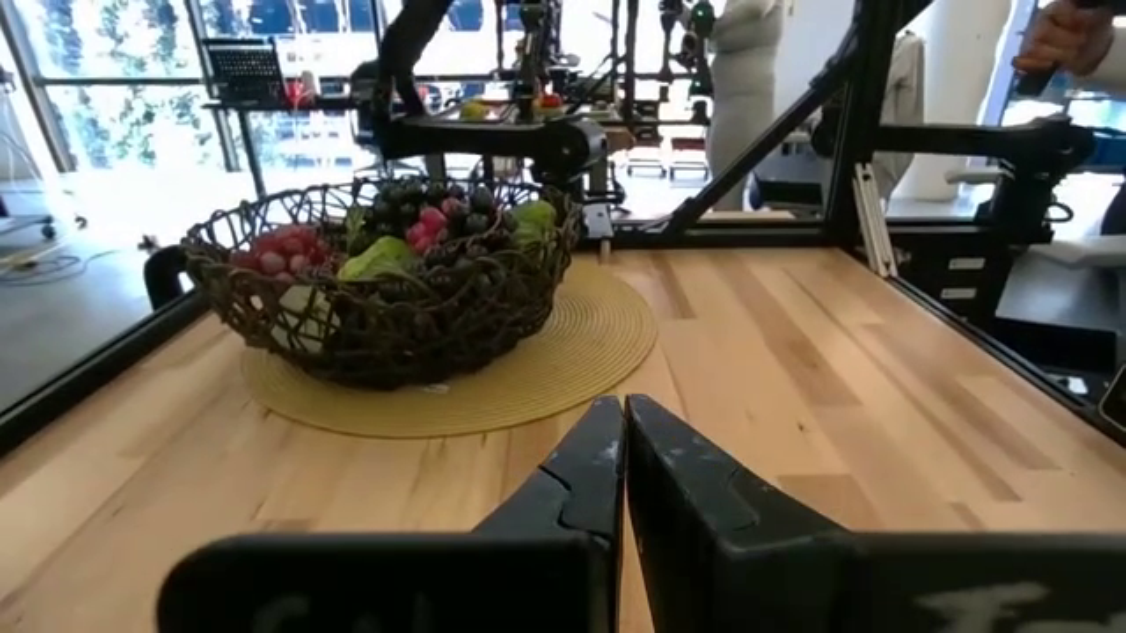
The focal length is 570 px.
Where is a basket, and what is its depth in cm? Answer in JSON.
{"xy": [412, 326], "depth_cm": 37.5}
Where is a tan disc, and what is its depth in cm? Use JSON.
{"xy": [569, 366], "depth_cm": 46.4}
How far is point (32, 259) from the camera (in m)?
3.336
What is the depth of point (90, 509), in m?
0.322
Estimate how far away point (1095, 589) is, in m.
0.036
